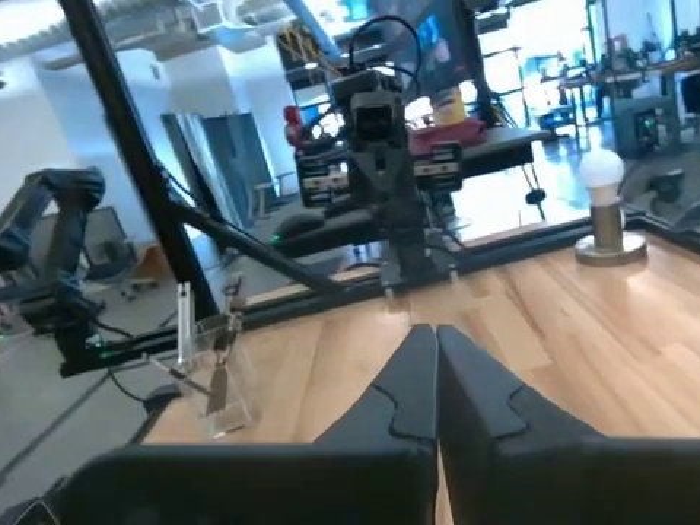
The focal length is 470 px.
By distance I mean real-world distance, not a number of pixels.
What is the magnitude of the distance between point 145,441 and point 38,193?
519mm

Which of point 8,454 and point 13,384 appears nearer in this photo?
point 8,454

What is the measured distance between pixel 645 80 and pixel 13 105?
558.4 cm

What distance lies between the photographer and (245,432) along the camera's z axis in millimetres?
520

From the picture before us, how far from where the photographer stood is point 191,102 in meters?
4.930

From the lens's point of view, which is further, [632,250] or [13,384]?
[13,384]

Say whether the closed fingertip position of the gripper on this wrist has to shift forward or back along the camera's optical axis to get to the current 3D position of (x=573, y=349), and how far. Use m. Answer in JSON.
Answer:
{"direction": "forward", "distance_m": 0.366}

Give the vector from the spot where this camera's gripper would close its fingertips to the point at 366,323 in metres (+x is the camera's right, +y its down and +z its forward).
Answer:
(0.007, 0.069, 0.587)

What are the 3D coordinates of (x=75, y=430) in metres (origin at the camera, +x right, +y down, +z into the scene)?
(-1.353, 0.836, 2.448)

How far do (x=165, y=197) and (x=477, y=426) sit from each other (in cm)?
75.2

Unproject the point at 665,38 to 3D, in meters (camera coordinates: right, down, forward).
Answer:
(2.805, -1.990, 3.957)

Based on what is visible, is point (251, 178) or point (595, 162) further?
point (251, 178)

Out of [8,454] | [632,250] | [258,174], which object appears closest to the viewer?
[632,250]

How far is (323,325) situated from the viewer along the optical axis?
0.732m

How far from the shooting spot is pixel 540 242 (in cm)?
74.6

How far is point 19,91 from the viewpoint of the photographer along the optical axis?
4.318m

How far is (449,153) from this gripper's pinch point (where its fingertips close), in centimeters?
44.6

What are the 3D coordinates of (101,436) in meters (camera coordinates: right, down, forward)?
(-1.153, 0.815, 2.297)

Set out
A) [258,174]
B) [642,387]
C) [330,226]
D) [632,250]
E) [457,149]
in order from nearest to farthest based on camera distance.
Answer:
[642,387] → [457,149] → [632,250] → [330,226] → [258,174]

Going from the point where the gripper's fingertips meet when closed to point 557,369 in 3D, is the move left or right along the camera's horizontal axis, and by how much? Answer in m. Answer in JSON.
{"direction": "right", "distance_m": 0.186}

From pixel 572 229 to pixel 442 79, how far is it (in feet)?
1.764

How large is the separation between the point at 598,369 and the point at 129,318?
4.013 m

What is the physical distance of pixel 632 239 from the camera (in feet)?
2.116

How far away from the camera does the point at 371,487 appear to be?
0.035 meters

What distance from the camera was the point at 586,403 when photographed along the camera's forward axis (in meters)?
0.395

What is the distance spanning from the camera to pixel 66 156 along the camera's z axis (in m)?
4.478

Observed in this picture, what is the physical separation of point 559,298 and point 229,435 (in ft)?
1.399
